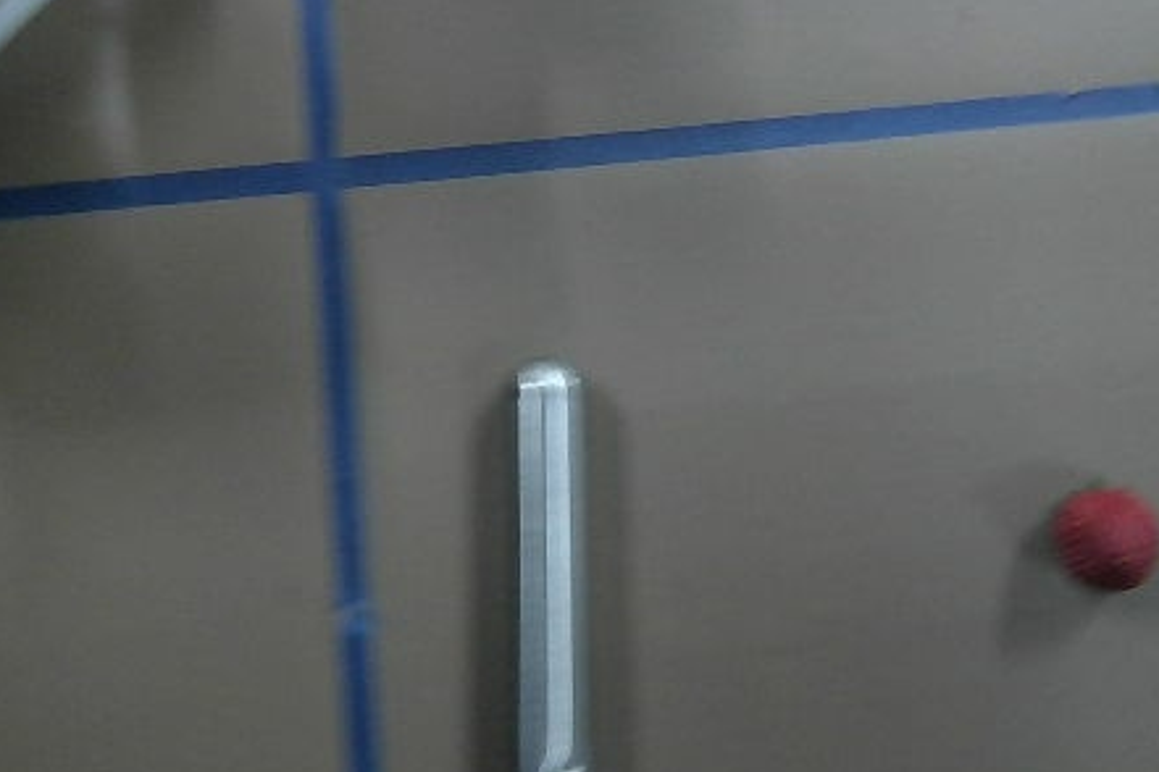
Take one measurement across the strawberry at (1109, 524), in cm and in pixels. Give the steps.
Real span: about 2.9 cm
Edges: (1109, 487), (1109, 589)
Span in pixels = 589 - 487 = 102 px
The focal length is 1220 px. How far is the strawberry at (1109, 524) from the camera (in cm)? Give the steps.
Depth = focal length * real span / span in pixels = 1220 * 2.9 / 102 = 34.7 cm
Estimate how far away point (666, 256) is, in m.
0.379
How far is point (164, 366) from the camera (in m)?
0.371
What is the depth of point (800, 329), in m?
0.379
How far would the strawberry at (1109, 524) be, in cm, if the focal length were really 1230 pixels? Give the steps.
Depth = focal length * real span / span in pixels = 1230 * 2.9 / 102 = 35.0 cm
